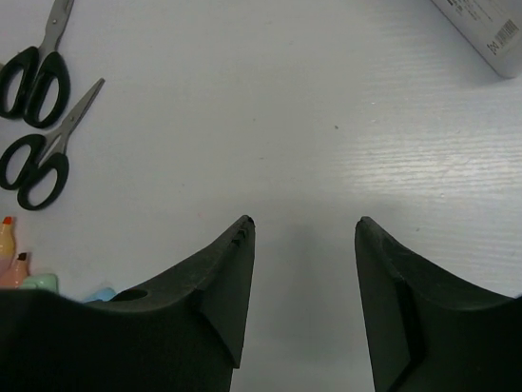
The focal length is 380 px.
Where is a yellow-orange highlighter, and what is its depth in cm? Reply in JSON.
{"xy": [7, 240], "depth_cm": 28.3}
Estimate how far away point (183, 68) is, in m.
0.28
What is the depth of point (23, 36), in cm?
30.6
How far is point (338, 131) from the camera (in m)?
0.25
